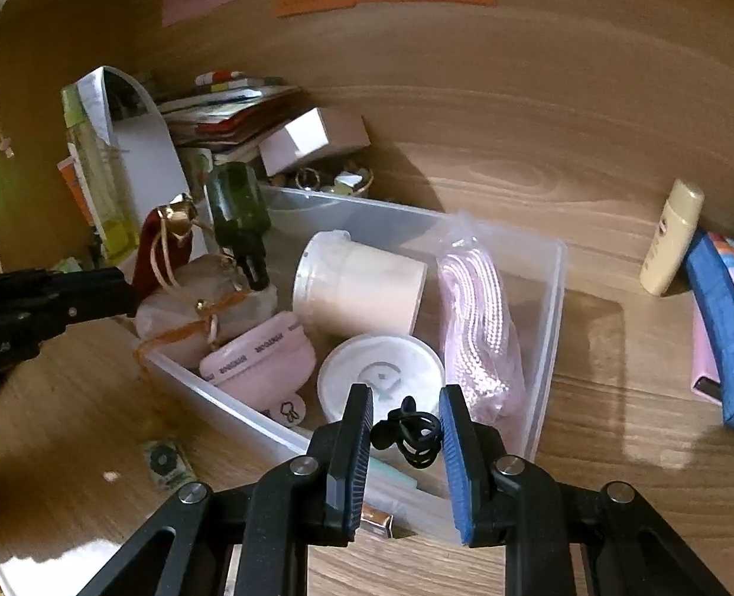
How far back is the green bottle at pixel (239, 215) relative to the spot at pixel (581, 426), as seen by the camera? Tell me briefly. 5.7 centimeters.
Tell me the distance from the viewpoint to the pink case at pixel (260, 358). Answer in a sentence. Its depth is about 16.4 centimeters.
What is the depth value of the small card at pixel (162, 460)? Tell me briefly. Approximately 17.1 centimeters.
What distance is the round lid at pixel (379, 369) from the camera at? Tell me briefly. About 18.4 centimeters from the camera.
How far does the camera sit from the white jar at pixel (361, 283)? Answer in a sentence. The white jar at pixel (361, 283) sits about 19.9 centimeters away.
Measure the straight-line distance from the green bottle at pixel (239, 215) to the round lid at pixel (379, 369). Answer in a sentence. The distance is about 13.9 centimeters.
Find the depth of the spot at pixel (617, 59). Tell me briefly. About 18.4 centimeters.
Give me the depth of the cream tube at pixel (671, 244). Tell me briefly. Depth: 20.8 centimeters.
